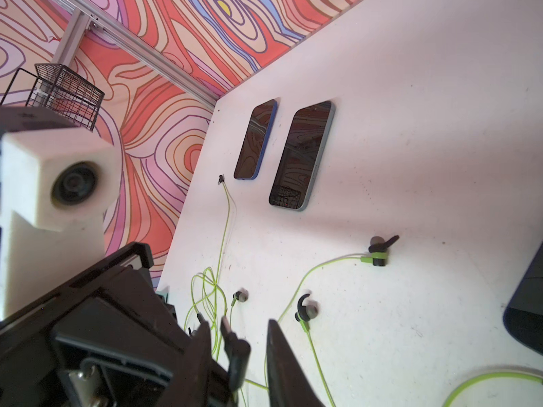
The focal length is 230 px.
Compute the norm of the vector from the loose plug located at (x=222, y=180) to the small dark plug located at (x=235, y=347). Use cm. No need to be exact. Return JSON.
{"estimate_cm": 43}
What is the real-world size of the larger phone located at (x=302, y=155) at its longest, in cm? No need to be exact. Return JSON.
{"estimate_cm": 15}
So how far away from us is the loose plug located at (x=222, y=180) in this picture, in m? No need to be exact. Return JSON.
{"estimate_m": 0.51}
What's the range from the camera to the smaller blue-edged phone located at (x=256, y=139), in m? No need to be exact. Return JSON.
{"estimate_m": 0.44}
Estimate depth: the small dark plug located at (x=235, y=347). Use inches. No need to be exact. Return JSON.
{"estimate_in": 4}
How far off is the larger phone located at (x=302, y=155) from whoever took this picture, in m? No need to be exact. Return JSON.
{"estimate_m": 0.33}
